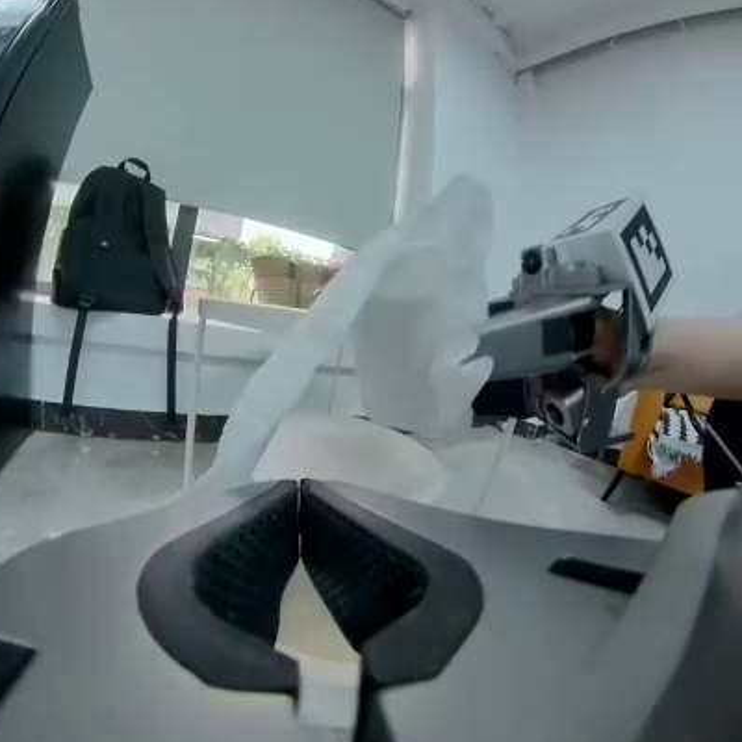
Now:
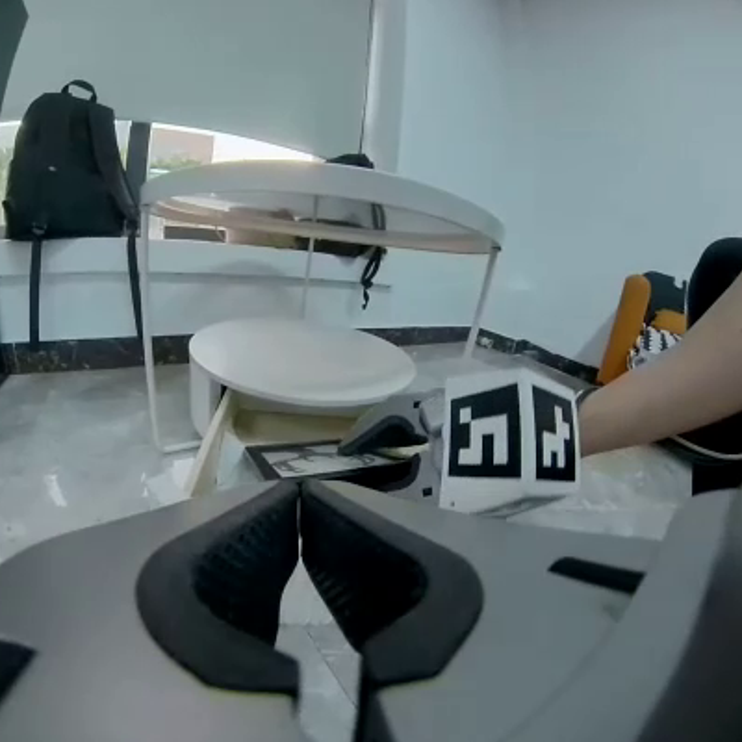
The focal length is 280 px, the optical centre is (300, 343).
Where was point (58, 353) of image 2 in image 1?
[86, 417]
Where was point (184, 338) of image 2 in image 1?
[217, 419]
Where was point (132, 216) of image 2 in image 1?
[175, 297]
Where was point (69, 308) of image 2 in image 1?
[103, 377]
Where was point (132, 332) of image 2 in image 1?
[162, 408]
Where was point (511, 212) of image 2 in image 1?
hidden
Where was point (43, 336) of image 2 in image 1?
[75, 401]
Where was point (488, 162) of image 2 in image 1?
[508, 250]
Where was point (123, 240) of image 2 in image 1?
[164, 319]
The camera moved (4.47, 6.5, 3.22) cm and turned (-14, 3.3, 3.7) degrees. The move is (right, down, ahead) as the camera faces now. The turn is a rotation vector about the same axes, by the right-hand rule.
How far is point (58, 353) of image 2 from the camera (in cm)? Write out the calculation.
Same point in image 1: (86, 417)
Lens distortion: too large to triangulate
Estimated depth ≈ 69.5 cm
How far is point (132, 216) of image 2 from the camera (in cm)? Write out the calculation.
Same point in image 1: (175, 297)
Lens distortion: too large to triangulate
Estimated depth ≈ 69.6 cm
